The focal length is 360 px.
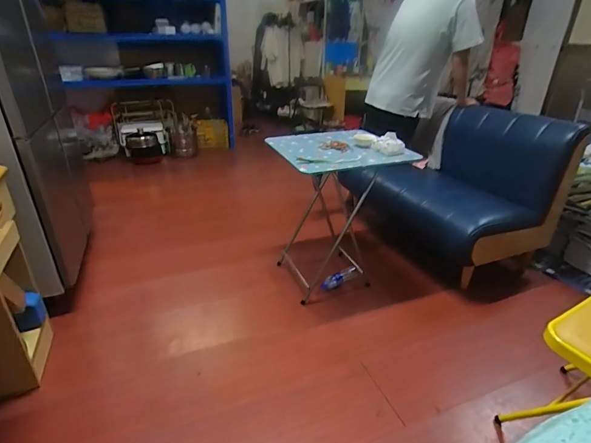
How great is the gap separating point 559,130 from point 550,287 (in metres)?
0.829

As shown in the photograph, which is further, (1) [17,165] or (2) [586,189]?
(2) [586,189]

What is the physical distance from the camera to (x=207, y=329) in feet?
5.435

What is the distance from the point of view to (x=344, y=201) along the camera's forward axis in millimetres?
2876

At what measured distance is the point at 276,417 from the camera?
1255 mm

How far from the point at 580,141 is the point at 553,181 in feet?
0.693

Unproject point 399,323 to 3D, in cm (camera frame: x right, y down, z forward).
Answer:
(48.9, 48.3, 170.2)

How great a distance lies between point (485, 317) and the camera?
173.7 cm

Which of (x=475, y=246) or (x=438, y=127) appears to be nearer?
(x=475, y=246)

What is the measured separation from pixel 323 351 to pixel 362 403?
265mm

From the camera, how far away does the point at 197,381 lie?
140.1 cm

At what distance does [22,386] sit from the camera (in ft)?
4.515

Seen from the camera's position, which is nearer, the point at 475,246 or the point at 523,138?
the point at 475,246

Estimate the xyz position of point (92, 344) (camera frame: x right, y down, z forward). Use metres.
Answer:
(-0.931, 0.566, 1.652)

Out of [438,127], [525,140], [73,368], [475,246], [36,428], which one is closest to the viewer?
[36,428]

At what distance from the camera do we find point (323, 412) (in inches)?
49.89

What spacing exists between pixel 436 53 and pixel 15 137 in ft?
7.204

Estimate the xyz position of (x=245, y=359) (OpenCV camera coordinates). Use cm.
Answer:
(-20.4, 55.9, 146.1)

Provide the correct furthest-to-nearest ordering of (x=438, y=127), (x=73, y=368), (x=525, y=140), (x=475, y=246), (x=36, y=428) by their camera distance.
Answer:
(x=438, y=127) > (x=525, y=140) > (x=475, y=246) > (x=73, y=368) > (x=36, y=428)

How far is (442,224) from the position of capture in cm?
181.2

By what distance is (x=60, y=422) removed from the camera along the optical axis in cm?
125.7

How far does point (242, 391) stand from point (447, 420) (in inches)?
29.12

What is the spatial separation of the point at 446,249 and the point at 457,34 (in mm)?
1179
